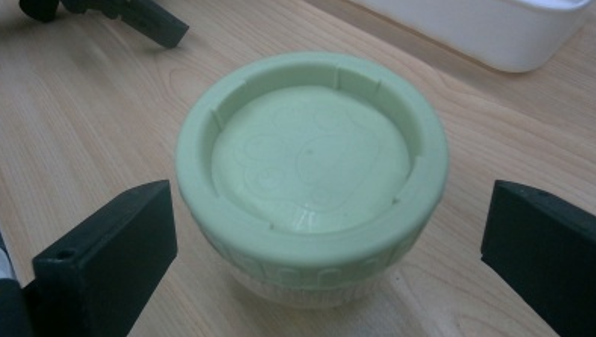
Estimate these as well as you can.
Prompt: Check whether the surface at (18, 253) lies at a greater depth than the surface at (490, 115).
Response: No

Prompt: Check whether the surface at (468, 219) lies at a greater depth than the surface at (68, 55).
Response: No

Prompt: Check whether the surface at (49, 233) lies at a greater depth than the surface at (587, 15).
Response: No

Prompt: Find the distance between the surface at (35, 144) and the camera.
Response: 0.200 m

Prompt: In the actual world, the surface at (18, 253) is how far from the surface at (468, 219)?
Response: 0.219 m

